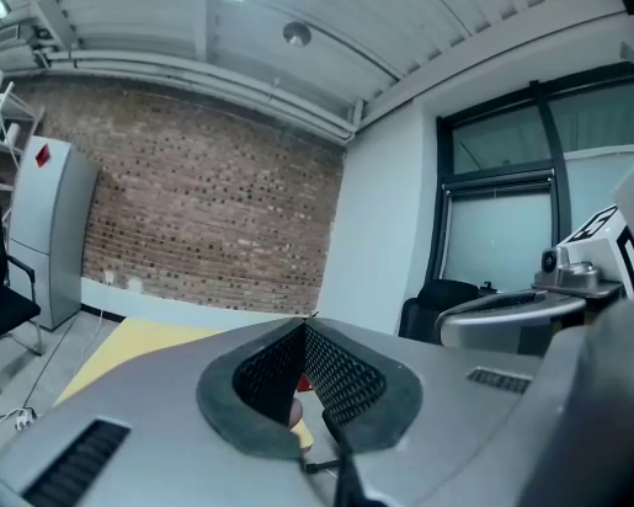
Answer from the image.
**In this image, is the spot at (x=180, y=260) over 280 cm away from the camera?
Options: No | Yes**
No

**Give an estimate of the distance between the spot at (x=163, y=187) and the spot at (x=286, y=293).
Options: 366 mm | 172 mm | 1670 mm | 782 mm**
1670 mm

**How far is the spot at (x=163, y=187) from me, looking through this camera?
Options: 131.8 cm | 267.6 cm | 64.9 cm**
131.8 cm

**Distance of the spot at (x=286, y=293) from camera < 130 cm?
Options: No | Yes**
No

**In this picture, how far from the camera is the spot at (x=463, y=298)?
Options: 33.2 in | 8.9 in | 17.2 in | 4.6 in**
33.2 in

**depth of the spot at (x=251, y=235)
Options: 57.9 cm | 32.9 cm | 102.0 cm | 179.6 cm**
179.6 cm

